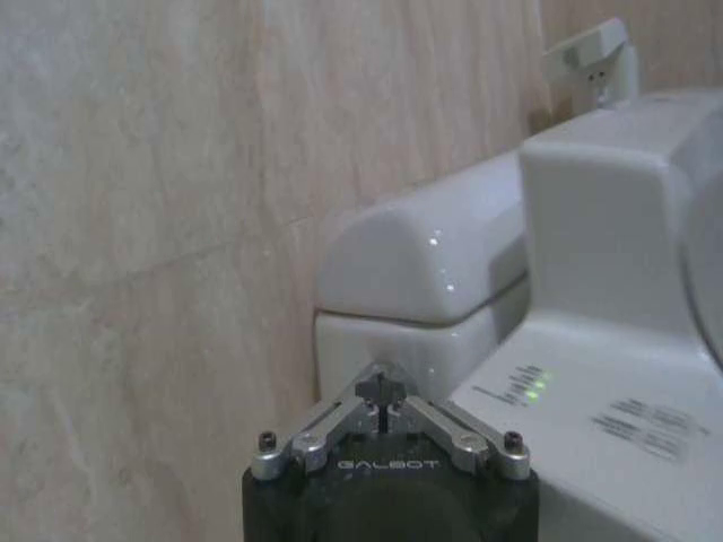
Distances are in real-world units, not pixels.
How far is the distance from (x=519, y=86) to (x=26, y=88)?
27.33 inches

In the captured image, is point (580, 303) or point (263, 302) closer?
point (580, 303)

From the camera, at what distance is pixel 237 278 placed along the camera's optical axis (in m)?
0.307

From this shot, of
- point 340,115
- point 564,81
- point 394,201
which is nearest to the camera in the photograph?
point 394,201

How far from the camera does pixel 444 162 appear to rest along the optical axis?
51.2 cm

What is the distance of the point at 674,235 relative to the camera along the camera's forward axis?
0.153 meters

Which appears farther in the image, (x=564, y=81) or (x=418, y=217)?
(x=564, y=81)

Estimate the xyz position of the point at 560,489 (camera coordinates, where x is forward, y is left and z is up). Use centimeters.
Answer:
(11.8, -6.3, -5.2)

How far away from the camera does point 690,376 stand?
14.4 centimetres

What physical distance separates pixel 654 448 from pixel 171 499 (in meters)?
0.288

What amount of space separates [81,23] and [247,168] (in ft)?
0.420

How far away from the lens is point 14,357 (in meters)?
0.215

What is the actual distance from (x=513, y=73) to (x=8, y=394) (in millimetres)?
737

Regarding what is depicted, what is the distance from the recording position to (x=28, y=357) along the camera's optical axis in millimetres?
219

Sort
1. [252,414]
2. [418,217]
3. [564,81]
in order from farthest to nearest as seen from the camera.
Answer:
[564,81] > [252,414] > [418,217]

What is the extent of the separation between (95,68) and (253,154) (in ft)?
0.380

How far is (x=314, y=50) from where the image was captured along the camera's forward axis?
0.371m

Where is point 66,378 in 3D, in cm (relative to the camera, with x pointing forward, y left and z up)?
(23.0, 18.9, -4.9)

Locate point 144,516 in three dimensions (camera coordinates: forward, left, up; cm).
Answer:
(25.2, 15.4, -12.5)

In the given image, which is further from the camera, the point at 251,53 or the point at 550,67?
the point at 550,67

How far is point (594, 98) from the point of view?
0.672m

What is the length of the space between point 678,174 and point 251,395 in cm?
29.6

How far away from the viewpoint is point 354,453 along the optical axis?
13.7 centimetres
